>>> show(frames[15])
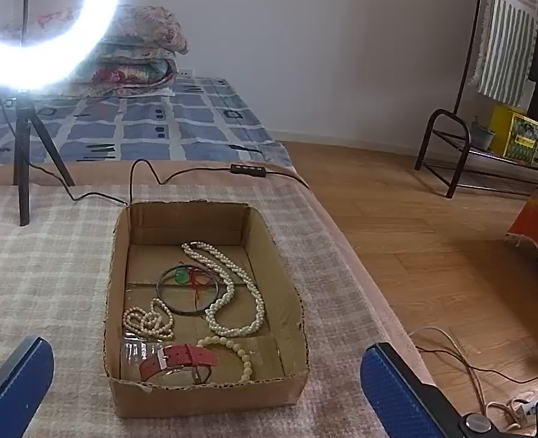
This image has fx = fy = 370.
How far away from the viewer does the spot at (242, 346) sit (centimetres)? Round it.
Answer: I'd say 35 cm.
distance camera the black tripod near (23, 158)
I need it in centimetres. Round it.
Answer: Close to 46 cm.
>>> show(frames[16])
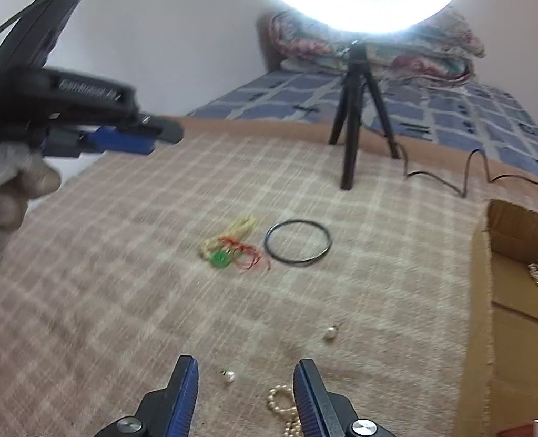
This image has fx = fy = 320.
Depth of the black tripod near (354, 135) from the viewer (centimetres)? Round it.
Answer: The camera is 41 cm from the black tripod near (354, 135).
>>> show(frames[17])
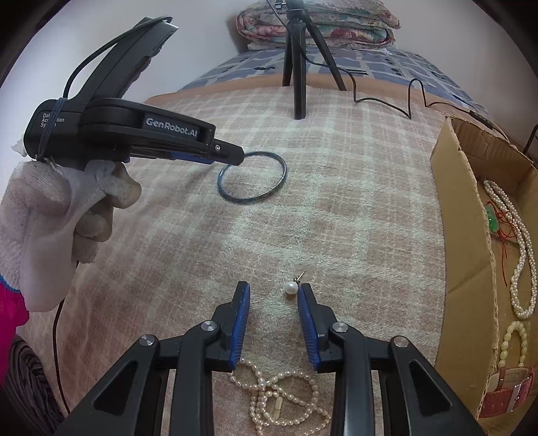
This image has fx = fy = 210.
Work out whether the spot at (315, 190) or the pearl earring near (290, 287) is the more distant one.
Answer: Probably the spot at (315, 190).
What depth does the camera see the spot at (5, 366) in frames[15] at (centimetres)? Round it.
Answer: Around 7 cm.
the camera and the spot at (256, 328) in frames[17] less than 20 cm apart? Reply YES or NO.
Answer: YES
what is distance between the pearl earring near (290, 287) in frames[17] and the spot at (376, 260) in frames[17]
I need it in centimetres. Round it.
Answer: About 6 cm.
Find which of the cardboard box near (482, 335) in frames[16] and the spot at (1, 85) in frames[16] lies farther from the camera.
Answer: The more distant is the cardboard box near (482, 335) in frames[16].
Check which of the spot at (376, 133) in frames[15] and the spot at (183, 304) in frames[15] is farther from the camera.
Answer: The spot at (376, 133) in frames[15] sits farther back.
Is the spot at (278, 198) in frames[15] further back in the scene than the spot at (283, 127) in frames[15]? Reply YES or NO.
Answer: NO
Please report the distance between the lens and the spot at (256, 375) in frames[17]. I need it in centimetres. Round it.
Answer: The depth is 11 cm.
